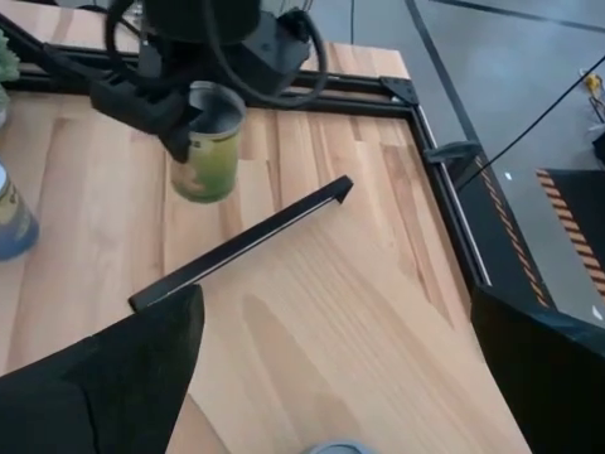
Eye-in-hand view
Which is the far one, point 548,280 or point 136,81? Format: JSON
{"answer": "point 548,280"}
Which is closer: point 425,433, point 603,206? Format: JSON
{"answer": "point 425,433"}
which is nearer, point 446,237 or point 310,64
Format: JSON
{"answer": "point 446,237"}
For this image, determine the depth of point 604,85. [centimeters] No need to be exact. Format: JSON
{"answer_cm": 265}
